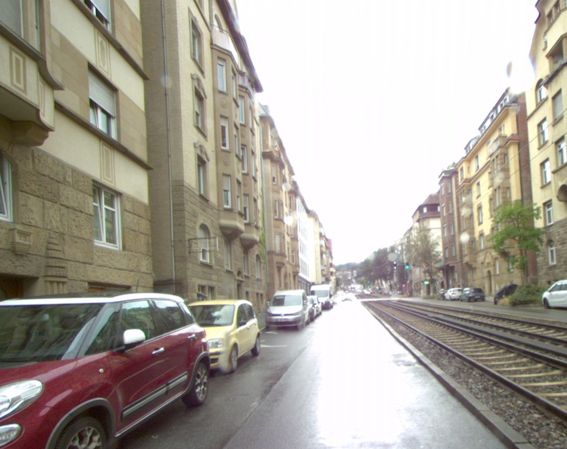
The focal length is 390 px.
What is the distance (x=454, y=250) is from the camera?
182ft

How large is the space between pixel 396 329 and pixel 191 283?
355 inches

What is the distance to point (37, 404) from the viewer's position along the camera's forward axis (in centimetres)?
305

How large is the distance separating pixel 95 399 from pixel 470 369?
6.36 m

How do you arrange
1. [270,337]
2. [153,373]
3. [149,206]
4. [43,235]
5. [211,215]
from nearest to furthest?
[153,373] < [43,235] < [270,337] < [149,206] < [211,215]

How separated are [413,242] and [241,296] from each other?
40.8 meters

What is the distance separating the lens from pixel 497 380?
629cm

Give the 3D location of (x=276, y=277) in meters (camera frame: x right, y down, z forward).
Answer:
(-0.46, 4.91, 36.15)

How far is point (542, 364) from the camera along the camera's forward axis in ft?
22.8

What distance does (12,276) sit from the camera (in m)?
8.90

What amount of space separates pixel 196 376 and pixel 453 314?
20.2 meters

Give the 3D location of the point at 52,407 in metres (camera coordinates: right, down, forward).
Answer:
(-1.72, 1.40, 3.10)

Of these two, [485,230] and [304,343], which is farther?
[485,230]

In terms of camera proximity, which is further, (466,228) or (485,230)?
(466,228)

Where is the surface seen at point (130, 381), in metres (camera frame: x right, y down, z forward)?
(-1.49, 1.58, 3.98)

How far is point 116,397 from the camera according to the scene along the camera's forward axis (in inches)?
148

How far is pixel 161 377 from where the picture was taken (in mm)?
4582

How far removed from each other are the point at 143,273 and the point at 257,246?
53.6 ft

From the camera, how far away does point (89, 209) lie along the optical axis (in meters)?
11.7

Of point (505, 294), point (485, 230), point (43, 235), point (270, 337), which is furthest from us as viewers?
point (485, 230)

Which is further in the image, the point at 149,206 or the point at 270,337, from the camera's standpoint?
the point at 149,206

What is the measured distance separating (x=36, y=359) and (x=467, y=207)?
50.4 meters

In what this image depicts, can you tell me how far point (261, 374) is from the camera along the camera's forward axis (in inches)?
324
